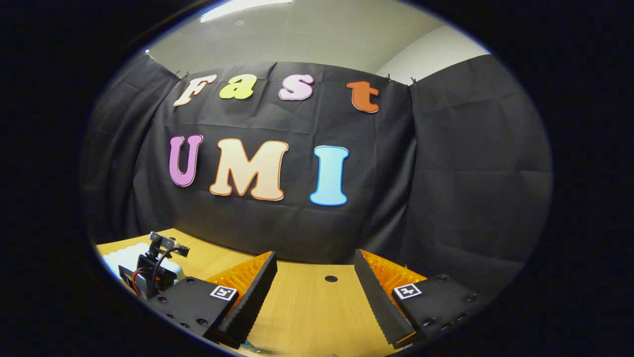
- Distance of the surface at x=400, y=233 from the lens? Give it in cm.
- 81.9 cm
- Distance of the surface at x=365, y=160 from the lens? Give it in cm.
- 77.5 cm
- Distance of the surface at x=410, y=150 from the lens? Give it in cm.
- 82.8 cm
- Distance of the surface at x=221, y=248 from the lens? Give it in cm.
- 63.6 cm
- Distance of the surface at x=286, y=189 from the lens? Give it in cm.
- 71.2 cm
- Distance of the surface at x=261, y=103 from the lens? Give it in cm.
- 73.6 cm
